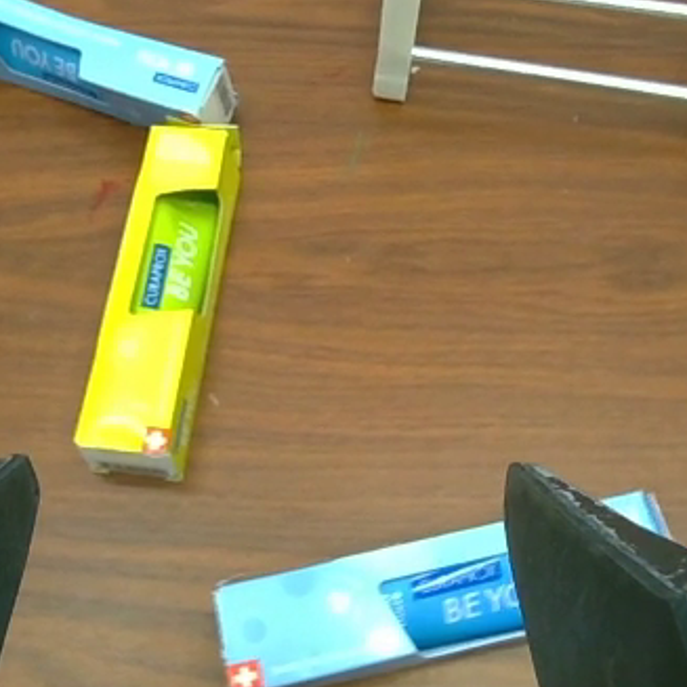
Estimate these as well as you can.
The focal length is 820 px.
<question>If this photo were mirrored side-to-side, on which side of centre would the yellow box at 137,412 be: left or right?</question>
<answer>Right</answer>
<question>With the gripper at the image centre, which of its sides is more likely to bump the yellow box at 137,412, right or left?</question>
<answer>Left</answer>
